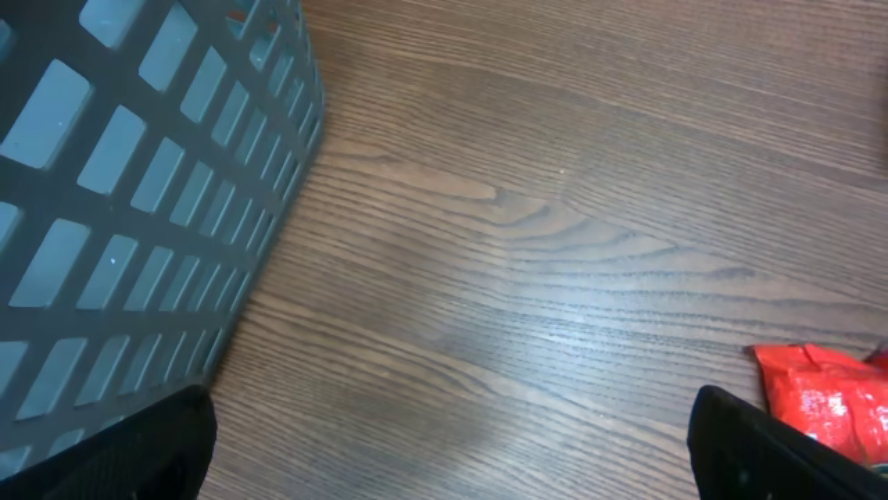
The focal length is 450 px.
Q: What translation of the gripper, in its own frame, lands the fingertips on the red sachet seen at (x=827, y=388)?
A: Right: 0.229 meters, down: 0.119 meters and forward: 0.134 meters
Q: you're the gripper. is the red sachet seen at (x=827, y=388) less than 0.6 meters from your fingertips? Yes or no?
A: Yes
